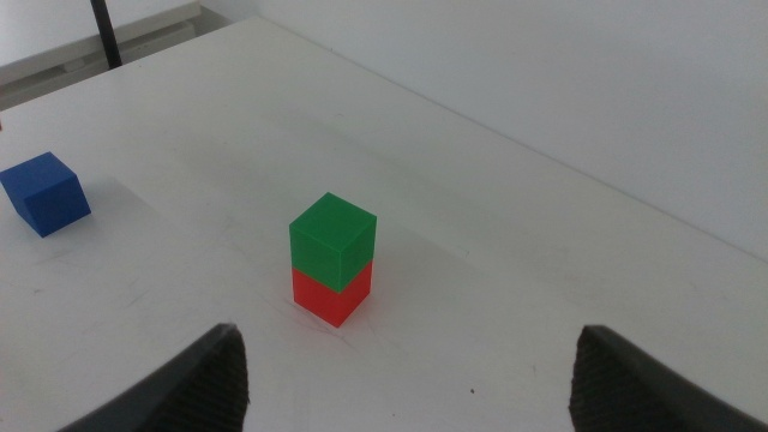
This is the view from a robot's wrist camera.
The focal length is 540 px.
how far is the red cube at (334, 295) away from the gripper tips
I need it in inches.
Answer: 13.3in
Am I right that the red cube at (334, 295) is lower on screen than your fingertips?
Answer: No
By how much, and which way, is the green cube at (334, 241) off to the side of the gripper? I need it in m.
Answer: Left 0.046m
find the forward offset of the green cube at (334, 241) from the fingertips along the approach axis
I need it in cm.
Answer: 28.1cm
